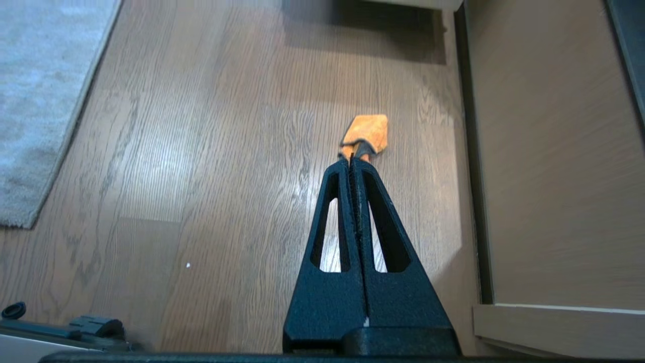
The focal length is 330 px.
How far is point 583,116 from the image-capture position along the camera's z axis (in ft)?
1.482

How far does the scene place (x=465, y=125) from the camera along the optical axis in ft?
2.696

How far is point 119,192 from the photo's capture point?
0.681 metres

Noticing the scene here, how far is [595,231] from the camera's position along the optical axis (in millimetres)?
419

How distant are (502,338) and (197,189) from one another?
663mm

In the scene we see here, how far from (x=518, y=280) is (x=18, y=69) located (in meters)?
1.147

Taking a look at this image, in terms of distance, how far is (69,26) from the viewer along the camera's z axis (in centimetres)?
79.5

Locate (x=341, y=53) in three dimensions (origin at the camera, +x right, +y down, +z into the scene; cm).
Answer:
(5.5, -34.1, 86.8)

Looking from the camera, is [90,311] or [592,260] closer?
[592,260]

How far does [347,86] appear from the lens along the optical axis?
833 mm

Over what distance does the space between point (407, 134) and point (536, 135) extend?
0.306 meters

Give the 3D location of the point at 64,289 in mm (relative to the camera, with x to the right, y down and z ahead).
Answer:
(-493, 210, 610)

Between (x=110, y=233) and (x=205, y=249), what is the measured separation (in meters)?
0.195

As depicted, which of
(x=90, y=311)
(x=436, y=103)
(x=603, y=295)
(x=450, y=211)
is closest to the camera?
(x=603, y=295)

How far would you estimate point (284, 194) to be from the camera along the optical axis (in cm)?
71.9

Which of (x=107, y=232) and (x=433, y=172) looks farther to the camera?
(x=433, y=172)

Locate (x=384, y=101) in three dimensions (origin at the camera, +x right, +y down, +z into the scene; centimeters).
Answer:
(16.1, -20.1, 82.9)

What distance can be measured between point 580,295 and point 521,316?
117 millimetres

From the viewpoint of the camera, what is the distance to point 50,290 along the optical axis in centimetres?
60.7

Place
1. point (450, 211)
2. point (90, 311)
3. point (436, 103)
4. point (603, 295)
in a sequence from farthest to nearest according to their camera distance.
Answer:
point (436, 103) > point (450, 211) > point (90, 311) > point (603, 295)

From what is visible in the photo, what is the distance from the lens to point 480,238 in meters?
0.689

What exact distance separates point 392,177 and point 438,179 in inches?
4.46

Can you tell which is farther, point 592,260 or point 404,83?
point 404,83
